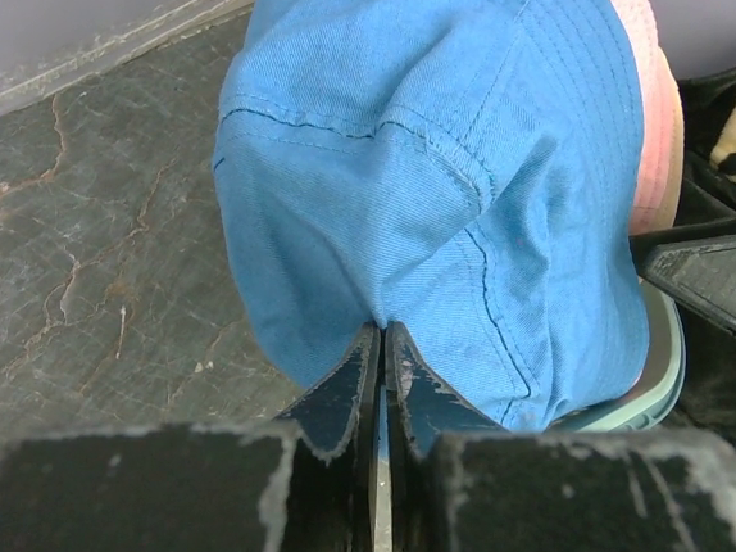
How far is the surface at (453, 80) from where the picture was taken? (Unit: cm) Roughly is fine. Roughly 13cm.
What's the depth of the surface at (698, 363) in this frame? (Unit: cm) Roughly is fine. It's roughly 43cm from the lens.
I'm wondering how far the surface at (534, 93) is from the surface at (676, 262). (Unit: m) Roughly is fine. Estimated: 0.11m.
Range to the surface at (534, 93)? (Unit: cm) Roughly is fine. Somewhere near 15cm.
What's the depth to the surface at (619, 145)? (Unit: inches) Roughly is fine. Around 8in.
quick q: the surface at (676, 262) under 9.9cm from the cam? no
